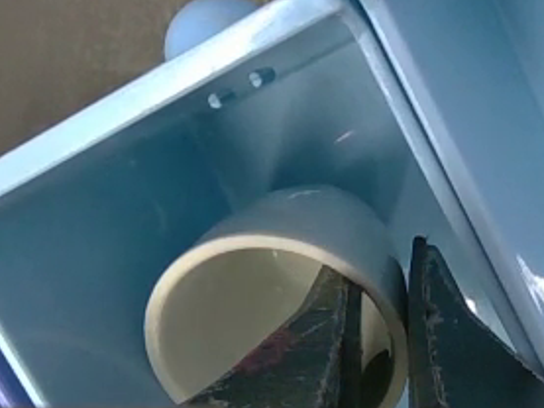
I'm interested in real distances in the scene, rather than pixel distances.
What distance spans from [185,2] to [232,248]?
2.85 inches

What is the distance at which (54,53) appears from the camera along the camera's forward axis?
19.2cm

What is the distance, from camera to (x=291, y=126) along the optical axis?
0.17 m

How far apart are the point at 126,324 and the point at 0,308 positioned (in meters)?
0.03

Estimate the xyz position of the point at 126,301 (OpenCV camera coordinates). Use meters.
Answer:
(-0.025, 0.017, 0.145)

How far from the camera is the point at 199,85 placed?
0.09m

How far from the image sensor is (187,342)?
0.14 m

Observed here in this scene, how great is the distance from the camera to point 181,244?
163 mm

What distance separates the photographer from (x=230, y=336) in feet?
0.49

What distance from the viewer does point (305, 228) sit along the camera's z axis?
0.416 ft

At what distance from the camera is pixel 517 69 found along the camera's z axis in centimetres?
14.1

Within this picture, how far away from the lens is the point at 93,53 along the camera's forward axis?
0.19 meters

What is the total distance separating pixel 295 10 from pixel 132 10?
105 millimetres

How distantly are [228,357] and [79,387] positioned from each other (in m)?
0.03

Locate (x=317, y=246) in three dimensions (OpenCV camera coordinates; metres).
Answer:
(0.007, 0.006, 0.120)

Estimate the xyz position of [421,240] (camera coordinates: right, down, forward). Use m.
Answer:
(0.028, 0.007, 0.143)

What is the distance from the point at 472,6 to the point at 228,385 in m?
0.08
